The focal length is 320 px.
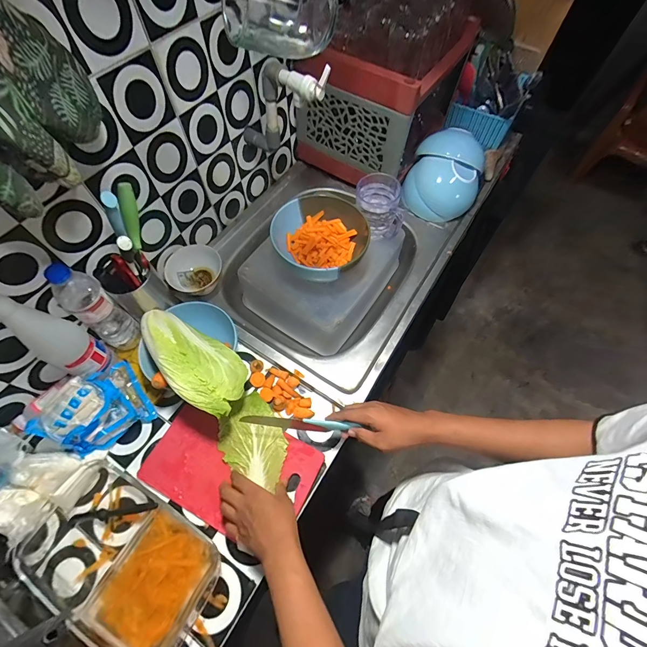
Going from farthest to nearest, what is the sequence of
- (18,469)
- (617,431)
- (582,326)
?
(582,326) > (18,469) > (617,431)

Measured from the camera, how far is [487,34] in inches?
30.95

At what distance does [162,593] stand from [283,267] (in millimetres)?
605

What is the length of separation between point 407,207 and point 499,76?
388 mm

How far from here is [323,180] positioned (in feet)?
3.038

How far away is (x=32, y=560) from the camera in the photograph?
1.652 ft

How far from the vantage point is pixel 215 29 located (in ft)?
1.720

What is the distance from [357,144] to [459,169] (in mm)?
250

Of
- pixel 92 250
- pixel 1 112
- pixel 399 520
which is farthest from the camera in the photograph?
pixel 92 250

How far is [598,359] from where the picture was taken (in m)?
1.619

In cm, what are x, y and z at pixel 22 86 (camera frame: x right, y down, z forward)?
(-29.7, -23.3, 31.8)

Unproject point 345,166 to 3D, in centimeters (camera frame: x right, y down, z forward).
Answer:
(5.7, -41.4, 85.0)

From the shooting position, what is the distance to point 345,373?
656 millimetres

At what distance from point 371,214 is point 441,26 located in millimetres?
385

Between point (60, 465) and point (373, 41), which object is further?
point (373, 41)

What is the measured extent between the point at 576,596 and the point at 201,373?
514 millimetres

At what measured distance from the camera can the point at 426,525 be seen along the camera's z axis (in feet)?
1.163

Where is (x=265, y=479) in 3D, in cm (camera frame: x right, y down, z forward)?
(-10.2, 27.4, 56.7)

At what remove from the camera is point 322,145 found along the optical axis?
2.739 feet

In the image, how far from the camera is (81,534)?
0.530m

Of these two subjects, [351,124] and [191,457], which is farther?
[351,124]

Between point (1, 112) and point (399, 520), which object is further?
point (399, 520)

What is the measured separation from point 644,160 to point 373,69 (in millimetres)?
2208
